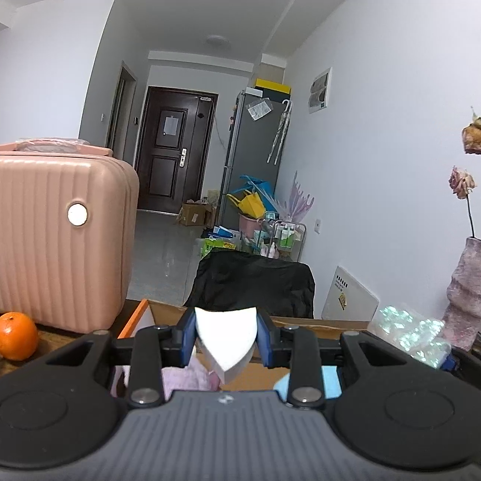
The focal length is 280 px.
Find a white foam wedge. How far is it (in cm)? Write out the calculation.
Pixel: (225, 333)
Edges: (199, 346), (254, 345)
Size in the image = sqrt((254 - 199)^2 + (346 - 345)^2) = 55 px
Real size ≈ 2.5 cm
Depth = focal length * real size / size in the image = 280 * 2.5 / 55 = 12.7 cm
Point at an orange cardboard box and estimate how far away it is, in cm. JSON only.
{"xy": [135, 321], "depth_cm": 29.5}
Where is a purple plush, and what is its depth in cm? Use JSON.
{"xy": [185, 377], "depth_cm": 18.9}
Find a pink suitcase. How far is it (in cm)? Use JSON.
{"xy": [37, 237], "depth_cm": 27.6}
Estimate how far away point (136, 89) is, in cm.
339.7
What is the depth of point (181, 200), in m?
4.584
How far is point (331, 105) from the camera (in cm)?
168.6
